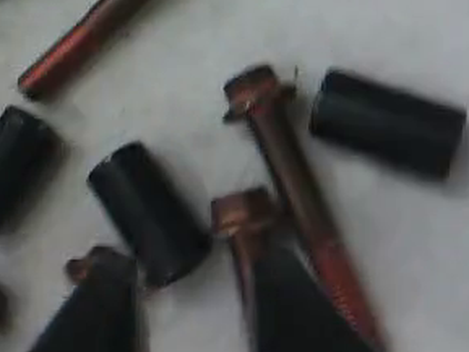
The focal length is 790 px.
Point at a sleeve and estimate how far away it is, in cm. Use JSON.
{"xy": [146, 210], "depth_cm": 20.2}
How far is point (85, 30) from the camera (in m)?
0.225
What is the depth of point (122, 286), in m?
0.103
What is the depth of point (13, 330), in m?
0.218
